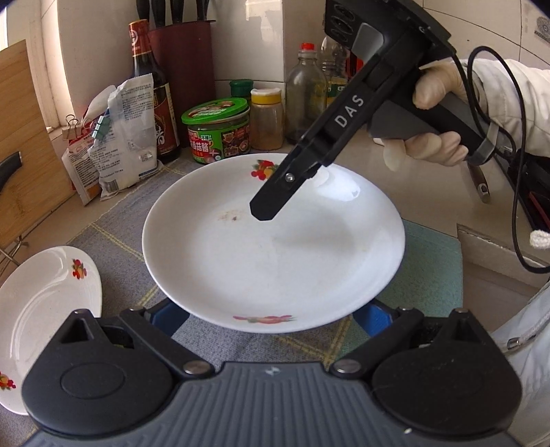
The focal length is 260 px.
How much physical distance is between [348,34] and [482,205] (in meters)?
0.32

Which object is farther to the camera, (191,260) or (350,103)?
(191,260)

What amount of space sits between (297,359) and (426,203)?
0.26 metres

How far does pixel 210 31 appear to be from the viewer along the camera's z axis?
341 millimetres

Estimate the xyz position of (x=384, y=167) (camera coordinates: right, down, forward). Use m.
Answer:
(0.174, -0.099, 0.363)

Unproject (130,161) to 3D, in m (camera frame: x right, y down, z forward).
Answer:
(-0.200, -0.098, 0.313)

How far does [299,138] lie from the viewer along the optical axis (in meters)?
0.40

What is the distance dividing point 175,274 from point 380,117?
0.567 feet

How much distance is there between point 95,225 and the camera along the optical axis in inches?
10.82

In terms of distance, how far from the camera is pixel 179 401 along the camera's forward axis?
4.6 centimetres

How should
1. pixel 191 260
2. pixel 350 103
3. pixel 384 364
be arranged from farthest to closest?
pixel 191 260, pixel 350 103, pixel 384 364

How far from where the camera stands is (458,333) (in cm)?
7.1

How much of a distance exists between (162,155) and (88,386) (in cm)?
39.1

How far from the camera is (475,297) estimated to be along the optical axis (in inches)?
10.10

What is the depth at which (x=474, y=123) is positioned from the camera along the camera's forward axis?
0.472ft

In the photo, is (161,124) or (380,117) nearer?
(380,117)

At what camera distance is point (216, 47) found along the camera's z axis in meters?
0.38

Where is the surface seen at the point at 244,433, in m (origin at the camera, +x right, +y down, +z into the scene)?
(-0.005, 0.039, 0.038)

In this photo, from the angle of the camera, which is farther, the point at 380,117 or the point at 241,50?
the point at 241,50

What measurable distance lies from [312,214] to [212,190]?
85 mm

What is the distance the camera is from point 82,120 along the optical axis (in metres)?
0.29

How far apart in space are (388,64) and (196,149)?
0.31 meters

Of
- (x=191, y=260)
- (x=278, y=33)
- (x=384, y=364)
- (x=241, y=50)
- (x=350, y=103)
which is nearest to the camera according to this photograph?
(x=384, y=364)
